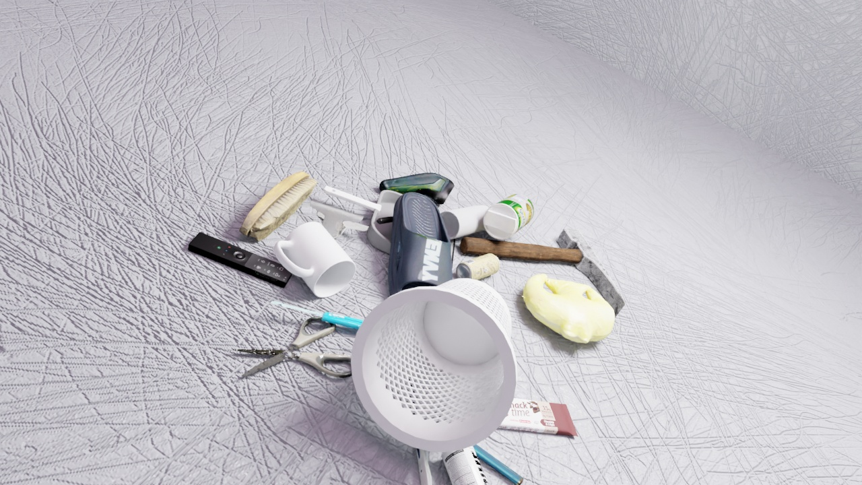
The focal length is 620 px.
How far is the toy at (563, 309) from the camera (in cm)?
106.6
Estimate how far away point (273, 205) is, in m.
0.99
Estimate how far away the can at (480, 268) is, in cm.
108.8
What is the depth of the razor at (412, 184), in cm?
121.6
